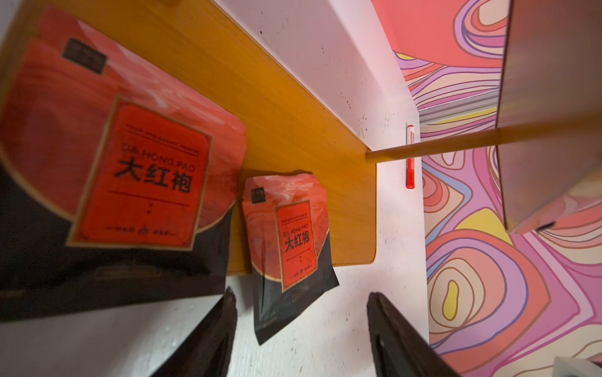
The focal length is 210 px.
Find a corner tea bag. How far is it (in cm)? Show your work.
Position in the image: (114, 157)
Edge pixels: (122, 46), (122, 305)
Size in pixels = 305 - 46 = 259 px
Real size ~ 9.0 cm
Depth = focal length * real size / size in pixels = 210 * 9.0 / 259 = 7.3 cm
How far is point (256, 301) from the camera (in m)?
0.122
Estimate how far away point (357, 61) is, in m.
0.293
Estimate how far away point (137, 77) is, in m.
0.084
